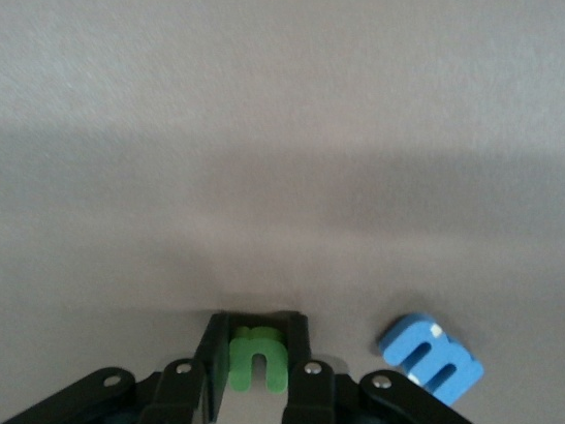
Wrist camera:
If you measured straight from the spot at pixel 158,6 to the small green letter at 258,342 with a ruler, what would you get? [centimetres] 12.5 cm.
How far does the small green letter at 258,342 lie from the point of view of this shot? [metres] 0.148 m.
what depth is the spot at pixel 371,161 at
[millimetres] 147 mm.
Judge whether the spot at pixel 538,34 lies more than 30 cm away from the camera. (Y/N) N.
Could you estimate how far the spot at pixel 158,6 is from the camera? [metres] 0.137 m.
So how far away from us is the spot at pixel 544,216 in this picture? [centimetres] 15.0 cm.
